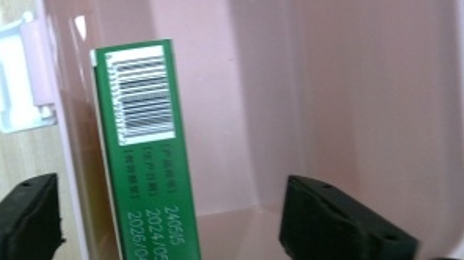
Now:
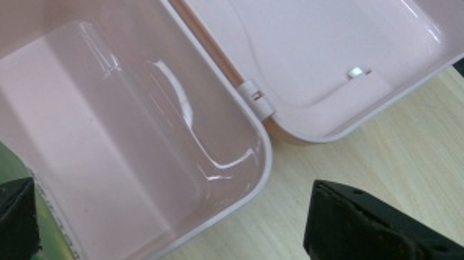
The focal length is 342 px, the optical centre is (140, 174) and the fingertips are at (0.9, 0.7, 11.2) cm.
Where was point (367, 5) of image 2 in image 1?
out of view
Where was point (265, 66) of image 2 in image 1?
out of view
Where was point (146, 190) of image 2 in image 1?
[252, 158]
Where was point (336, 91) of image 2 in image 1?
out of view
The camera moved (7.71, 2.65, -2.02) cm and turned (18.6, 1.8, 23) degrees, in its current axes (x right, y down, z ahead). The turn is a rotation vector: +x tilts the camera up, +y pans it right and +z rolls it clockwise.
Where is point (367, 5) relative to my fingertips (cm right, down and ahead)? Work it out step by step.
In image 1: out of view, so can't triangulate
Estimated depth ≈ 21.8 cm
Right of the camera ≈ 14.6 cm
Down from the camera ≈ -10.9 cm
Offset = (right, down, depth) - fingertips = (14.6, -10.9, 21.8) - (0.9, 0.7, 11.2) = (13.7, -11.6, 10.6) cm
If I closed now, would that point be between the fingertips? no
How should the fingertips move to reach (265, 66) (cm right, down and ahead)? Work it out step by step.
In image 1: out of view, so can't triangulate
Estimated depth ≈ 19.4 cm
Right of the camera = (x - centre x) × depth / focal length = (265 - 140) × 19.4 / 342 = 7.1 cm
Down from the camera = (y - centre y) × depth / focal length = (66 - 174) × 19.4 / 342 = -6.1 cm
Offset = (right, down, depth) - fingertips = (7.1, -6.1, 19.4) - (0.9, 0.7, 11.2) = (6.2, -6.8, 8.2) cm
If I closed now, would that point be between the fingertips? no
